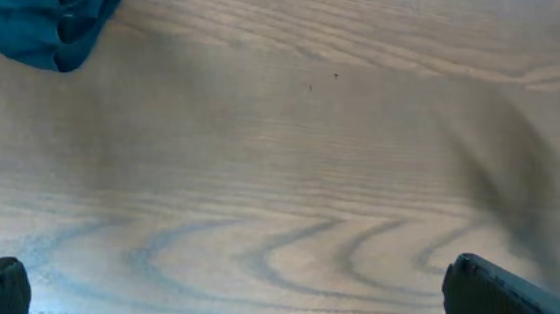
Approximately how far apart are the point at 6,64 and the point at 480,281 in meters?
0.417

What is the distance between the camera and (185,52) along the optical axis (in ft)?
1.465

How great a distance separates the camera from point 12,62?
376 mm

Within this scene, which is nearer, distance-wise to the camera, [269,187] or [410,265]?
[269,187]

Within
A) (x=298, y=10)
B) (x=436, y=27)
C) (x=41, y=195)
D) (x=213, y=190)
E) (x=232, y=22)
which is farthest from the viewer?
(x=436, y=27)

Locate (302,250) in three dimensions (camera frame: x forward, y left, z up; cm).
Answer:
(46.1, -2.1, -9.4)

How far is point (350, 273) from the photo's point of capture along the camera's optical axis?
0.478 metres

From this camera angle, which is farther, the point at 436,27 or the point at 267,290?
the point at 436,27

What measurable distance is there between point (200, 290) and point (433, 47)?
0.418 m

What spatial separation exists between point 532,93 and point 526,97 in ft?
0.045

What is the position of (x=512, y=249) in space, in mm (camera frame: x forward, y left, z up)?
(573, -280, -110)

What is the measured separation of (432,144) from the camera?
55.4cm

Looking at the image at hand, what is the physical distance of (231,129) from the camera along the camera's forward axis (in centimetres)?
45.2

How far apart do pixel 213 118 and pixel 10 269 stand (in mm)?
367

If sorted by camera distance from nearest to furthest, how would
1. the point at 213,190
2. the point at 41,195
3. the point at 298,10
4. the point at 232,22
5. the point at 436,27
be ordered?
the point at 41,195 → the point at 213,190 → the point at 232,22 → the point at 298,10 → the point at 436,27

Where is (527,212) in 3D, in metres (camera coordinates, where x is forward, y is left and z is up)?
(0.595, -0.311, -0.068)

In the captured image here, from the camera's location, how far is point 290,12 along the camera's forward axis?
50.7 cm

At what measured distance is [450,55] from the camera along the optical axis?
1.952ft

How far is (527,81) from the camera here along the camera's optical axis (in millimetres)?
645

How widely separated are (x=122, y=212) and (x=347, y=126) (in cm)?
26.1

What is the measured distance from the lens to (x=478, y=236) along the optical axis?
555 mm

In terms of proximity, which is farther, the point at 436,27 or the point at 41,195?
the point at 436,27

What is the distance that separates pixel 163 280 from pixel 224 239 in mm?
68
